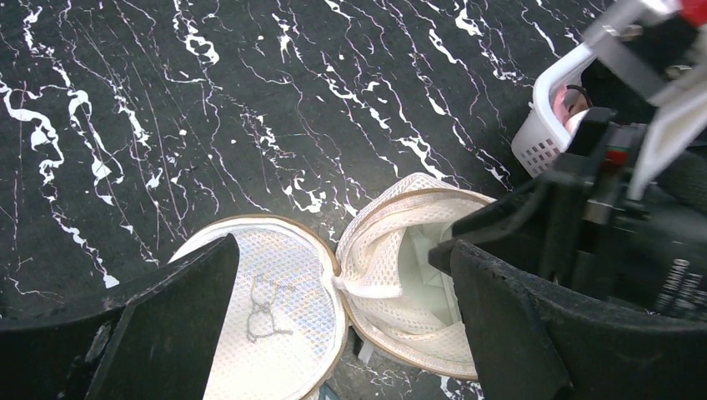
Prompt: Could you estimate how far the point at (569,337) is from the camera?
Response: The point at (569,337) sits 0.069 m from the camera.

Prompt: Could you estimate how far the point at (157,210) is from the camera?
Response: The point at (157,210) sits 0.328 m from the camera.

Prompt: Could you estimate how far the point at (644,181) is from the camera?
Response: The point at (644,181) sits 0.135 m from the camera.

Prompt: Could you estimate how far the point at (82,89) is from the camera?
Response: The point at (82,89) sits 0.343 m from the camera.

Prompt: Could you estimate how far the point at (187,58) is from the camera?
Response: The point at (187,58) sits 0.370 m from the camera.

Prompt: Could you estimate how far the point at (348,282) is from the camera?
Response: The point at (348,282) sits 0.287 m from the camera.

